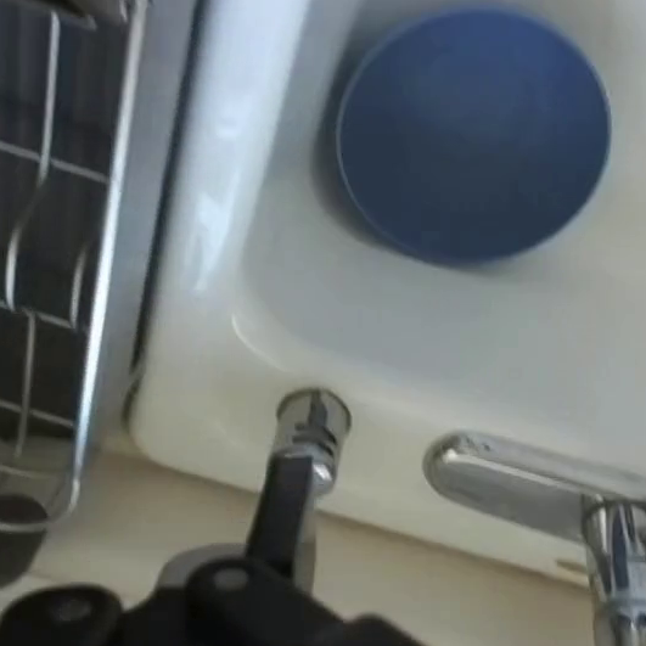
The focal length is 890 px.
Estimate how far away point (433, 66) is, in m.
0.533
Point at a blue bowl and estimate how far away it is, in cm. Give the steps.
Location: (471, 107)
Endpoints: (340, 168), (606, 101)
Size in the image = √((606 − 340)² + (168 − 101)²) = 274 px
True size ≈ 16.7 cm
Distance = focal length × true size / size in the image = 890 × 16.7 / 274 = 54.2 cm
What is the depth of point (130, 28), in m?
0.285
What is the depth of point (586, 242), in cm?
65.0
